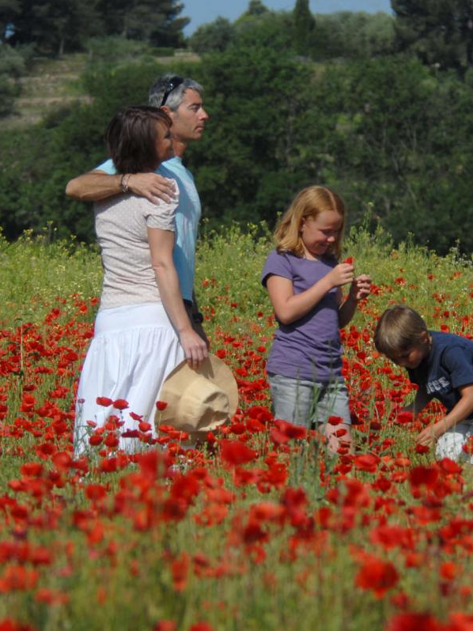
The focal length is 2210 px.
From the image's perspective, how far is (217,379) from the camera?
9032mm

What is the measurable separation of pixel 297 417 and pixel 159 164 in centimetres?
120

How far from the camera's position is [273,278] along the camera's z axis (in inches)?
384

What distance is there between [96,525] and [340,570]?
0.51 meters

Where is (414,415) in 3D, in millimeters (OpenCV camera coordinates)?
(786, 441, 9756)

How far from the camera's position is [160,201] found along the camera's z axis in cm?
873

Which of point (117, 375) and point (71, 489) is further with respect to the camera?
point (117, 375)

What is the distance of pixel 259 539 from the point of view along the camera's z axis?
4.35 m

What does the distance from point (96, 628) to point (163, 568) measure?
401 mm

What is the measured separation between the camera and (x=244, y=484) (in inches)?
233

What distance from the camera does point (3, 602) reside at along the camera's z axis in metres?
4.47

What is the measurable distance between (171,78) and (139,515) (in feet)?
20.2

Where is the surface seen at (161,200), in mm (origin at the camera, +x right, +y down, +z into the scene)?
(-295, -454, 8727)

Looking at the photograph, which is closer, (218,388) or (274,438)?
(274,438)

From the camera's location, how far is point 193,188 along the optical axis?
9.70m

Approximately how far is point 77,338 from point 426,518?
10293 millimetres

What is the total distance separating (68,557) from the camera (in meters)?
4.56

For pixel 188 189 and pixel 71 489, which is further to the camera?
pixel 188 189

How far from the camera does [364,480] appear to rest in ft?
25.6

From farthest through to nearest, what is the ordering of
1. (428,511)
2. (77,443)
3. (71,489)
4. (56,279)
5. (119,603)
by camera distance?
(56,279), (77,443), (71,489), (428,511), (119,603)

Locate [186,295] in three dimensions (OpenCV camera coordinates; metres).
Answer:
(-0.21, -0.08, 9.31)

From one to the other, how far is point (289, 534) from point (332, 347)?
4298mm

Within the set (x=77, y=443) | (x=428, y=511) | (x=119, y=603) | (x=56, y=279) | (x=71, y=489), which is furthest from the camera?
(x=56, y=279)
